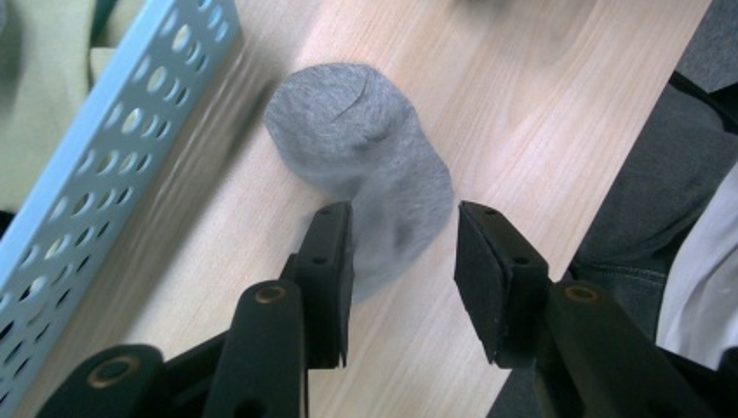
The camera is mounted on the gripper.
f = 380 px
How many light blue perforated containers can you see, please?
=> There is one light blue perforated container in view.
Is it the sock seen at [364, 164] or the spot at pixel [336, 272] that's farther from the camera?
=> sock seen at [364, 164]
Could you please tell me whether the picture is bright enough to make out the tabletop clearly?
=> Yes, the tabletop is well lit and its wood grain is easy to see.
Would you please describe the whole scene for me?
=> A black two-jawed gripper is positioned over a piece of grey fabric lying on a light wooden surface. A light blue container with holes in its side stands at the left, with pale greenish fabric in it. Dark grey and white clothing can be seen along the right side.
